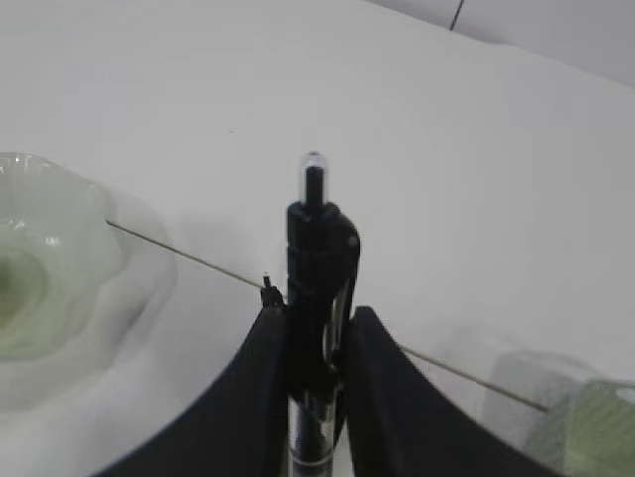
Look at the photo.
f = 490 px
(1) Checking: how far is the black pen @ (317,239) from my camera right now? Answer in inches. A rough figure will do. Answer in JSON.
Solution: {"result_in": 4}
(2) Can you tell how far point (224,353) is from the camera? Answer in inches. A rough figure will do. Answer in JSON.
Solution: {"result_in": 16}
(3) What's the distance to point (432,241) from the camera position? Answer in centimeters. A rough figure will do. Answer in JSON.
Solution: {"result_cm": 51}
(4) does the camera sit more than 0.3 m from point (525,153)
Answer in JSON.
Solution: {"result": true}
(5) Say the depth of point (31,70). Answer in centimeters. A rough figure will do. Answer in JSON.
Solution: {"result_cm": 57}
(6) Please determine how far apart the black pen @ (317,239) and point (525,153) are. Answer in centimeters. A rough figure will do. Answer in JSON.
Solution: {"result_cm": 60}
